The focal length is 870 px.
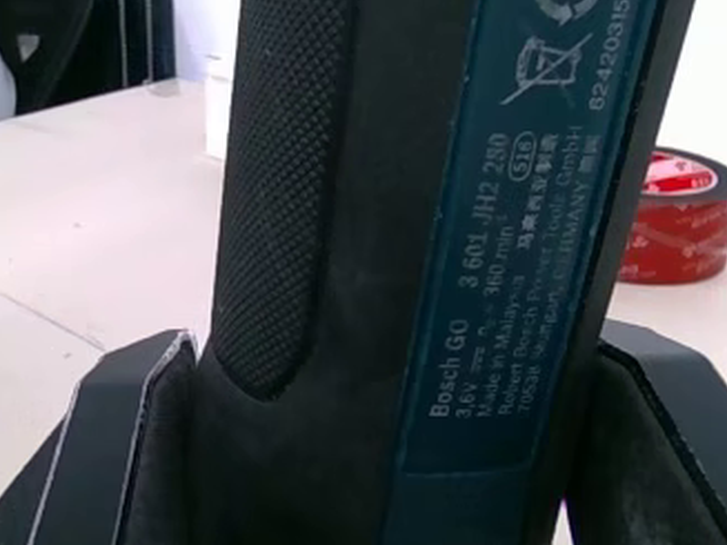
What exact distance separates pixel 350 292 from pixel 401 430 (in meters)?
0.01

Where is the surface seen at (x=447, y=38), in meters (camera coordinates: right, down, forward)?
(0.006, -0.016, 0.062)

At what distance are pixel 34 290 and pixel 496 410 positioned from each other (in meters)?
0.37

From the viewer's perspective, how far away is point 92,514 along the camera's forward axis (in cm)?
6.1

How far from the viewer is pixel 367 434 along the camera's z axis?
2.78 inches

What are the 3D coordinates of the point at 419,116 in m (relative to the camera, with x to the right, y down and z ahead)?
(0.004, -0.011, 0.064)

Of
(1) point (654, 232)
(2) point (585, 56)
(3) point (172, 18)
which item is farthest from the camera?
(3) point (172, 18)

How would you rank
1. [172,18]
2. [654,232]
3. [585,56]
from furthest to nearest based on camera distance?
1. [172,18]
2. [654,232]
3. [585,56]

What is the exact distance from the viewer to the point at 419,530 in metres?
0.07

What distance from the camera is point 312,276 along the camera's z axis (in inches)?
2.69

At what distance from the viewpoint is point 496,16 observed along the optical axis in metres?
0.06

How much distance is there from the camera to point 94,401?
2.86 inches

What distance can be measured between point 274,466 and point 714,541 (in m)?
0.03

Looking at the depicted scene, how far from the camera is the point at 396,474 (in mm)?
72

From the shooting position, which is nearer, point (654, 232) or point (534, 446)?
point (534, 446)

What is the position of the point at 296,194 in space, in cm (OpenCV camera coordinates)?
(-0.5, -0.6, 6.8)

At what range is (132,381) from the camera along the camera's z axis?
0.08 meters

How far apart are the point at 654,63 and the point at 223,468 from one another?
0.05 metres

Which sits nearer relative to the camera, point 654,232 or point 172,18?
point 654,232

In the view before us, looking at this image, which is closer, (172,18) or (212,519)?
(212,519)

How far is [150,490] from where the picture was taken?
0.07 metres

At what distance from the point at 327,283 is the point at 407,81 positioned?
0.02m
